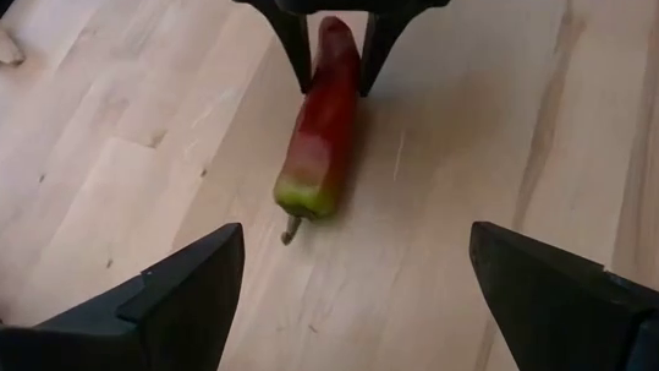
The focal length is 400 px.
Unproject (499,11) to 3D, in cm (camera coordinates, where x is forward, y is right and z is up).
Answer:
(26.0, 11.2, 11.4)

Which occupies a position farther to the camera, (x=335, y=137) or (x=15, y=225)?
(x=15, y=225)

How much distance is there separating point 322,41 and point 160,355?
0.717 ft

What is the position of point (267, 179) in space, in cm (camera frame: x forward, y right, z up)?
(25.3, -4.0, 0.4)

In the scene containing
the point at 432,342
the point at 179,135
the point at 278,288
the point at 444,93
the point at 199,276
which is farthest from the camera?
the point at 179,135

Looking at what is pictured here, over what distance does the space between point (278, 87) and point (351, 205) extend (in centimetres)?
10.2

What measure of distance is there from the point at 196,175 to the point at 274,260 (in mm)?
83

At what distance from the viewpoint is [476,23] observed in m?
0.26

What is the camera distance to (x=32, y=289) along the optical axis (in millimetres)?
262

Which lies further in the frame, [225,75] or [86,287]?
[225,75]

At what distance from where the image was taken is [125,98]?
0.999 feet

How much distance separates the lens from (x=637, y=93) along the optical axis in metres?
0.22

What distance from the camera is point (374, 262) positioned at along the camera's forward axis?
221 millimetres

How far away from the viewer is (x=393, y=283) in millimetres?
215

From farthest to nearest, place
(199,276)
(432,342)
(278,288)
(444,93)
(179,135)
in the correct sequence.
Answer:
(179,135)
(444,93)
(278,288)
(432,342)
(199,276)

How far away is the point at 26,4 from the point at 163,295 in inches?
18.10

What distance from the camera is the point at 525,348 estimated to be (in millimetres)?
84

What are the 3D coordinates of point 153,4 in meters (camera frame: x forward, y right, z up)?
(0.336, -0.154, 0.158)

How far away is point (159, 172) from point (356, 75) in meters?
0.15

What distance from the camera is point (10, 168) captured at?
0.30 meters

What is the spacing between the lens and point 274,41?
0.29m

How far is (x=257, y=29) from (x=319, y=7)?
191mm

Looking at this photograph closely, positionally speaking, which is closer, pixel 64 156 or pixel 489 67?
pixel 489 67
